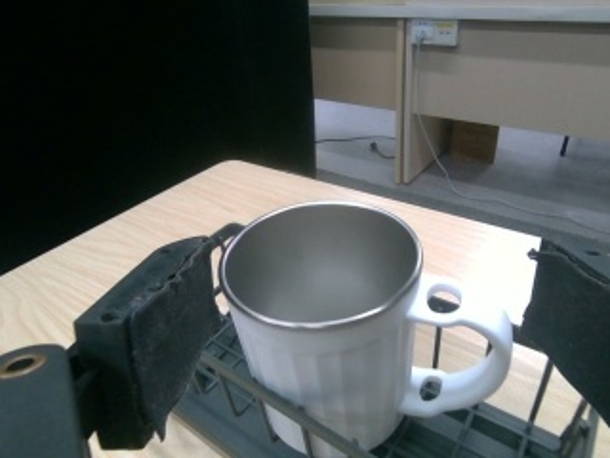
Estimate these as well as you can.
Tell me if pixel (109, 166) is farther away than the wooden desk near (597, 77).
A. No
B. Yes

A

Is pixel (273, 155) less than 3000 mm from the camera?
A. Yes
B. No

A

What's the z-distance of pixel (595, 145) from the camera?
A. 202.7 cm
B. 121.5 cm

A

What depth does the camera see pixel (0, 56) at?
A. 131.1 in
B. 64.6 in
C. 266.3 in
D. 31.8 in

D

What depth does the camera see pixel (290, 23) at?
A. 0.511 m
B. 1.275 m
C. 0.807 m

B

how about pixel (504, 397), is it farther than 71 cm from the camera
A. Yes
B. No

B

